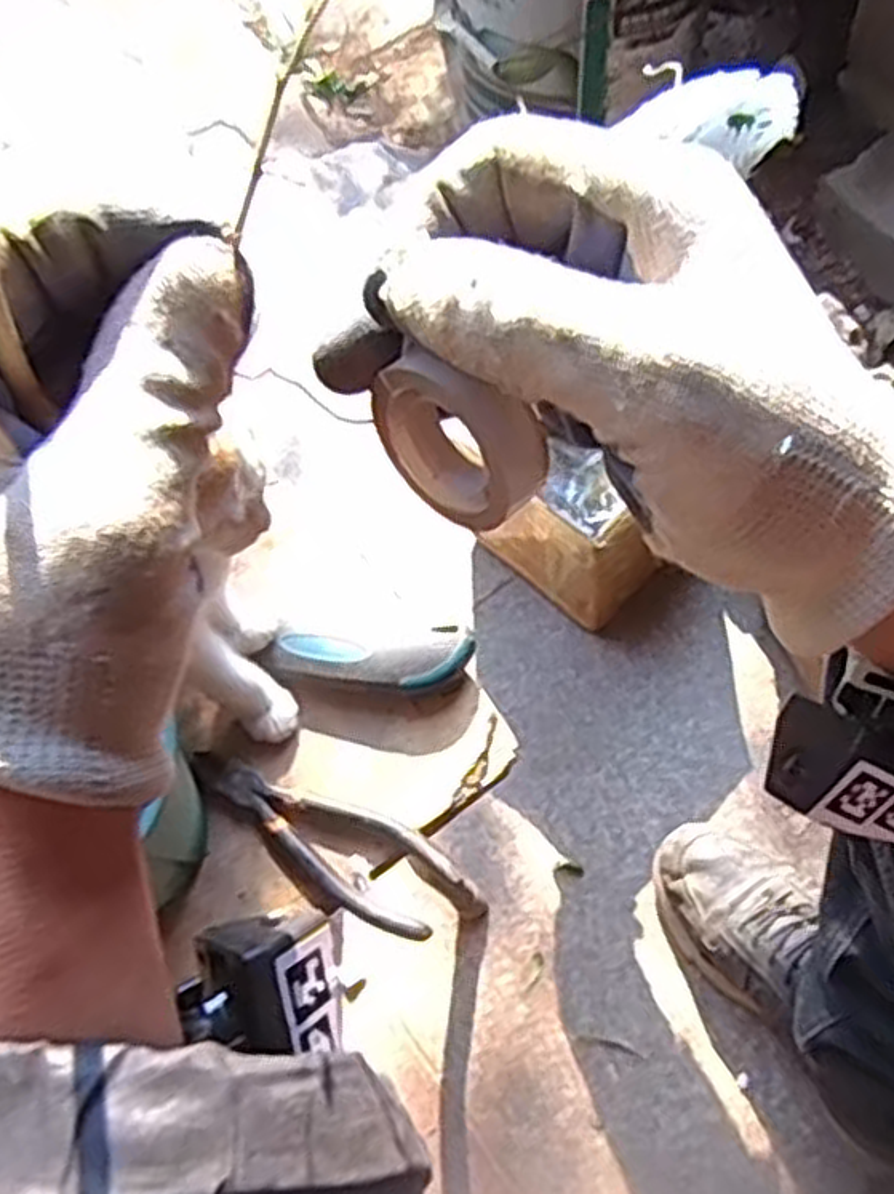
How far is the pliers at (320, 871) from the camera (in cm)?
52.4
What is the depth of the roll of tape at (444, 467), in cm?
25.0
